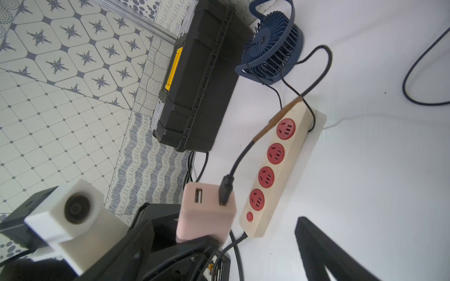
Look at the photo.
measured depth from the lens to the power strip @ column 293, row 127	0.272 metres
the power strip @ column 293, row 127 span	0.250 metres
